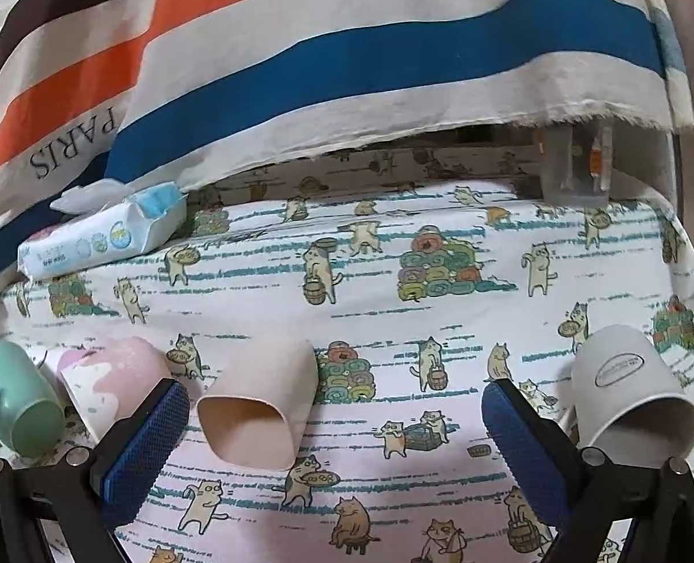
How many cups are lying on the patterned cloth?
Four cups.

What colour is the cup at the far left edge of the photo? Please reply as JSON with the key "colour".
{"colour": "green"}

Compute the norm of the vector from the white mug at pixel 629,395 to point 425,45. Measure in millimetres. Just the number.
319

What depth does the camera see point 555,82 at? Measure in millimetres. Just the number.
203

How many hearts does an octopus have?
An octopus has three hearts.

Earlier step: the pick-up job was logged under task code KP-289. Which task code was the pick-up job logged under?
KP-289

Camera-to-point 352,163 range? Measure in millimetres. Just the number.
420

Would you say point 270,367 or the white mug at pixel 629,395 is farther from the camera?
point 270,367

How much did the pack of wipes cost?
Can't tell from the photo.

